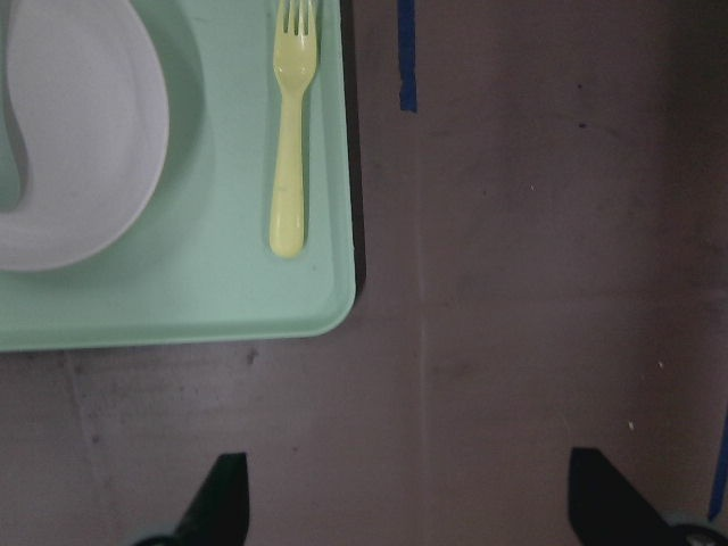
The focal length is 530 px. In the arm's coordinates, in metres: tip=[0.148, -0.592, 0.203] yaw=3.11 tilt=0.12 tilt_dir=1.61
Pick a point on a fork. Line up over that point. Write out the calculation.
Fork: pixel (297, 48)
Going straight down, the gripper lands at: (383, 294)
Error right in the picture ≈ -0.048 m
Error up in the picture ≈ 0.154 m
Picture right, in the arm's axes = (cos(yaw), sin(yaw)) = (cos(3.11), sin(3.11)) = (-1.000, 0.032)
Picture up, in the arm's axes = (-sin(yaw), cos(yaw)) = (-0.032, -1.000)
Move = error right × picture right + error up × picture up = -0.048 × (-1.000, 0.032) + 0.154 × (-0.032, -1.000) = (0.043, -0.156) m
Goal = tip + move = (0.148, -0.592) + (0.043, -0.156) = (0.191, -0.748) m
Distance to move = √(0.043² + (-0.156)²) = 0.162 m
Lined up before the move (within 0.02 m)? 0.162 ≥ 0.02, so no
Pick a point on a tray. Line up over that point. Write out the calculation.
Tray: pixel (193, 273)
Going straight down, the gripper lands at: (383, 294)
Error right in the picture ≈ -0.126 m
Error up in the picture ≈ 0.019 m
Picture right, in the arm's axes = (cos(yaw), sin(yaw)) = (cos(3.11), sin(3.11)) = (-1.000, 0.032)
Picture up, in the arm's axes = (-sin(yaw), cos(yaw)) = (-0.032, -1.000)
Move = error right × picture right + error up × picture up = -0.126 × (-1.000, 0.032) + 0.019 × (-0.032, -1.000) = (0.125, -0.023) m
Goal = tip + move = (0.148, -0.592) + (0.125, -0.023) = (0.273, -0.615) m
Distance to move = √(0.125² + (-0.023)²) = 0.127 m
Lined up before the move (within 0.02 m)? 0.127 ≥ 0.02, so no
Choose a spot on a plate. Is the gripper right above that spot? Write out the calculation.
Plate: pixel (84, 71)
Going straight down, the gripper lands at: (383, 294)
Error right in the picture ≈ -0.175 m
Error up in the picture ≈ 0.146 m
Picture right, in the arm's axes = (cos(yaw), sin(yaw)) = (cos(3.11), sin(3.11)) = (-1.000, 0.032)
Picture up, in the arm's axes = (-sin(yaw), cos(yaw)) = (-0.032, -1.000)
Move = error right × picture right + error up × picture up = -0.175 × (-1.000, 0.032) + 0.146 × (-0.032, -1.000) = (0.170, -0.152) m
Goal = tip + move = (0.148, -0.592) + (0.170, -0.152) = (0.318, -0.744) m
Distance to move = √(0.170² + (-0.152)²) = 0.228 m
Lined up (within 0.02 m)? 0.228 ≥ 0.02, so no
